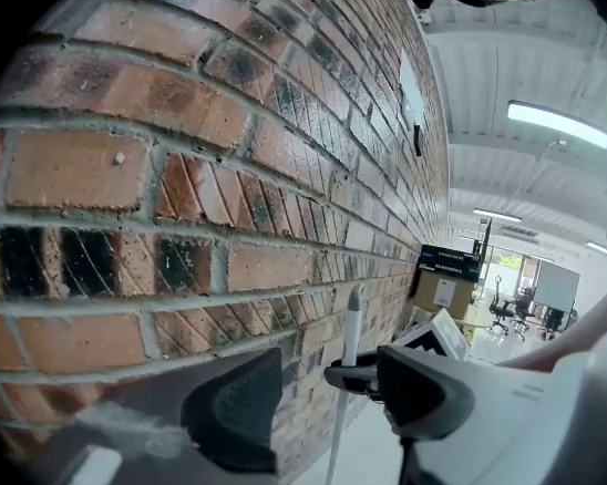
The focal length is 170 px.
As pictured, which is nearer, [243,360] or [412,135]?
[243,360]

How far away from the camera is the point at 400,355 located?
0.190 feet

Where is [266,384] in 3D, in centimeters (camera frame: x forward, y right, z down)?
(6.6, -2.1, 7.0)

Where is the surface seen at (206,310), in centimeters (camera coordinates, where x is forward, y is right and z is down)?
(13.6, -8.9, 5.9)

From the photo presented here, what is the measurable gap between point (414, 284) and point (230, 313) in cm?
106.3

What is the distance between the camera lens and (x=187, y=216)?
119mm

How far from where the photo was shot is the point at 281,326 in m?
0.201

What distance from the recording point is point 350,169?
9.84 inches

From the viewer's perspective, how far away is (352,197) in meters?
0.267

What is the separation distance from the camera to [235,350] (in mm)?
158

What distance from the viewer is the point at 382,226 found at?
0.373 metres

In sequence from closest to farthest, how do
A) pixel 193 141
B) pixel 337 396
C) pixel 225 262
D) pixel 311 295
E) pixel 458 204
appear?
pixel 193 141
pixel 225 262
pixel 311 295
pixel 337 396
pixel 458 204

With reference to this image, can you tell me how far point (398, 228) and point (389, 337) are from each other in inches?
23.84

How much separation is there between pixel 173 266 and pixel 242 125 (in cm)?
12.9

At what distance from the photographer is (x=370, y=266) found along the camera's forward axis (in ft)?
1.185

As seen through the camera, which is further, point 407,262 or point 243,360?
point 407,262

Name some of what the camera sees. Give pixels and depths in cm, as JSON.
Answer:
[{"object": "dark box", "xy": [449, 262], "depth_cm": 73.4}]

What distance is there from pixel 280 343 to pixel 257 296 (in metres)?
0.086
